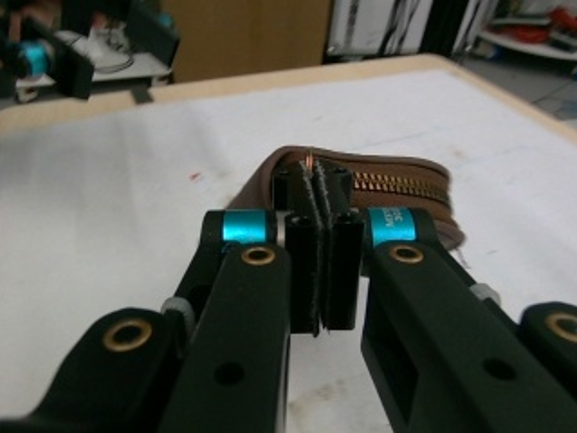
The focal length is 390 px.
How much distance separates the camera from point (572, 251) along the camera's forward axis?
0.28 m

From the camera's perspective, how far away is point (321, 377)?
7.62 inches

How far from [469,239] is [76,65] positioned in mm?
263

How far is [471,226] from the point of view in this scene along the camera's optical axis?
0.29 meters

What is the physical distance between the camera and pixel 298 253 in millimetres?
87

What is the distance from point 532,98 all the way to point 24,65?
245.9 cm

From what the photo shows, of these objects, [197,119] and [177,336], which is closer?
[177,336]

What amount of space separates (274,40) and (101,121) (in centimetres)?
158.2

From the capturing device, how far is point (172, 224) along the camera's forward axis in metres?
0.27

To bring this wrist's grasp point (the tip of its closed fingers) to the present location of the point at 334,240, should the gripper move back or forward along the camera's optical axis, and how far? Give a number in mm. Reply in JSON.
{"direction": "back", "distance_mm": 26}

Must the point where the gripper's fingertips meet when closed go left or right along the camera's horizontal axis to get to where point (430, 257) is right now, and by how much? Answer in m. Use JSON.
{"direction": "right", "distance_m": 0.020}

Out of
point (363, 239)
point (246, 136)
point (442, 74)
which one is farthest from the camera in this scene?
point (442, 74)

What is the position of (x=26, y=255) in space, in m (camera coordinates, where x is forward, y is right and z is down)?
(0.237, -0.163, 0.024)

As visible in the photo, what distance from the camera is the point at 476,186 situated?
326 mm

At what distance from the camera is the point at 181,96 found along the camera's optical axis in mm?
416

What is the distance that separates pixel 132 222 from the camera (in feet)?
0.87

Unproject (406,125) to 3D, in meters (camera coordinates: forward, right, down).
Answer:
(0.398, 0.119, -0.092)

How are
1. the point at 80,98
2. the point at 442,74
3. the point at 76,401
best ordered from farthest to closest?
the point at 442,74
the point at 80,98
the point at 76,401

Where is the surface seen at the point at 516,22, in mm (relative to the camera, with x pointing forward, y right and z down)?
(2433, 1401, -1193)

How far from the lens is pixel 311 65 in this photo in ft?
6.32

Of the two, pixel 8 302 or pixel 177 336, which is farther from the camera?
pixel 8 302

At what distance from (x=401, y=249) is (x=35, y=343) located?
0.20 metres

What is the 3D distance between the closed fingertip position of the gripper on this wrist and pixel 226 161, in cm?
22.8

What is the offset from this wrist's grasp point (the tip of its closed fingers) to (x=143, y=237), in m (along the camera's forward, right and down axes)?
(0.143, -0.101, 0.007)

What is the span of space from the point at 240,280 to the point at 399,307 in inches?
1.04

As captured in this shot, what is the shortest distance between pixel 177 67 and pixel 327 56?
74.2 centimetres

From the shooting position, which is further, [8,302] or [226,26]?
[226,26]
